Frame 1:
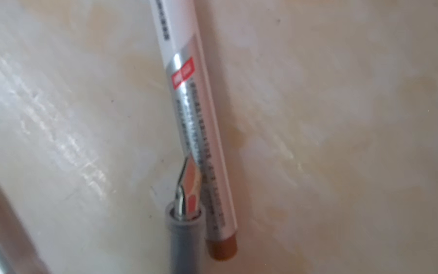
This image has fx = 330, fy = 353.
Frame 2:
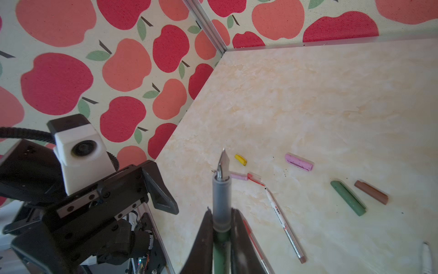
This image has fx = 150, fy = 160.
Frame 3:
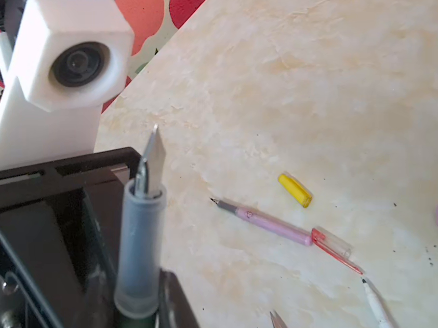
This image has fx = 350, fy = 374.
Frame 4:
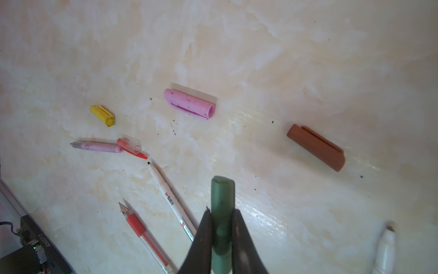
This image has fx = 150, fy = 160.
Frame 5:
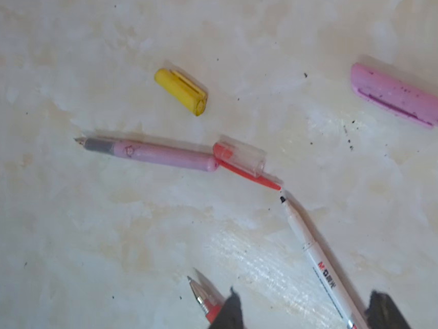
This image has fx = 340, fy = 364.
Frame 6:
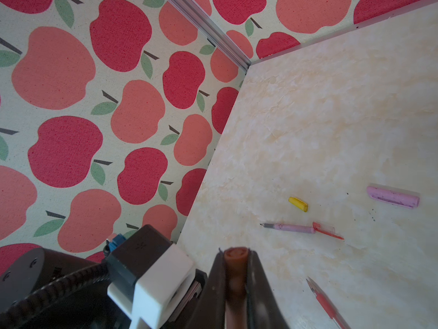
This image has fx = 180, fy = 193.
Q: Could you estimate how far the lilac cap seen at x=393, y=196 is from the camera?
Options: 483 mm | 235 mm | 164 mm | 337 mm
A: 235 mm
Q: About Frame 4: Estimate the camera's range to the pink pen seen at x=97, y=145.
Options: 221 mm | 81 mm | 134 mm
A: 221 mm
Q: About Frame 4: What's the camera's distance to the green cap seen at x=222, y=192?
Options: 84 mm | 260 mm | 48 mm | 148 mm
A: 84 mm
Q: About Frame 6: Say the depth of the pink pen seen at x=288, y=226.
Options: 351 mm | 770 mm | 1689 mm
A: 351 mm
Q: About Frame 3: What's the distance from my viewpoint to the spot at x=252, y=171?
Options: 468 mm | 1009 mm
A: 468 mm
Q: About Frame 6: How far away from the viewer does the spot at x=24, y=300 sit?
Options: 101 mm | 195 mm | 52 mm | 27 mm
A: 101 mm
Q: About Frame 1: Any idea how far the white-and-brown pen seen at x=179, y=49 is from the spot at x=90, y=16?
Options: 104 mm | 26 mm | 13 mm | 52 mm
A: 26 mm
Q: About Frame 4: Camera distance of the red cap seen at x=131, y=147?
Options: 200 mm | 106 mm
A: 200 mm
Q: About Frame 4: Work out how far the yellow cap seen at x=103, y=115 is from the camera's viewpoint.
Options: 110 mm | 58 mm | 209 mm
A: 209 mm
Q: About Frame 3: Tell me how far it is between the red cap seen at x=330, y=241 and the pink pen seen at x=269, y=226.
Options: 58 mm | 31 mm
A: 58 mm
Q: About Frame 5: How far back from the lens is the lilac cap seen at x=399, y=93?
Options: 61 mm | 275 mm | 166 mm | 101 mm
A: 166 mm
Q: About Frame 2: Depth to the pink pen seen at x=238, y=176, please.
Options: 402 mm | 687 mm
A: 402 mm
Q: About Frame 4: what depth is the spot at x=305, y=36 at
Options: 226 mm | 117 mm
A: 117 mm
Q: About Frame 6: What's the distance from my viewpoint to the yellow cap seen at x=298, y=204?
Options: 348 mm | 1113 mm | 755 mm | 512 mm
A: 348 mm
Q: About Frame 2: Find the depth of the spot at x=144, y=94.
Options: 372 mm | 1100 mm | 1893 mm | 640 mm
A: 640 mm
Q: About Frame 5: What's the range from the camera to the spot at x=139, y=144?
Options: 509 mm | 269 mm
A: 269 mm
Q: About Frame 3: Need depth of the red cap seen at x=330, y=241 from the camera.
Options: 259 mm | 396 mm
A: 396 mm
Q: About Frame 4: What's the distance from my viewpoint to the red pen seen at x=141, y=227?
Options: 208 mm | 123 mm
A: 208 mm
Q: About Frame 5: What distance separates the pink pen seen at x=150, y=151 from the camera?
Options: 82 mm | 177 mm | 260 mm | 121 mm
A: 260 mm
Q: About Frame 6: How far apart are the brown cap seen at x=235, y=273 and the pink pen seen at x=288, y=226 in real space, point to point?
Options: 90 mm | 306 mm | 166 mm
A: 306 mm
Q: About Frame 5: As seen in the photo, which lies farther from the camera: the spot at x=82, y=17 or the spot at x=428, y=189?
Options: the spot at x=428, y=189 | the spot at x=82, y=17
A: the spot at x=82, y=17
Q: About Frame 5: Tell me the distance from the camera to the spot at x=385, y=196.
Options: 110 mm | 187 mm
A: 187 mm
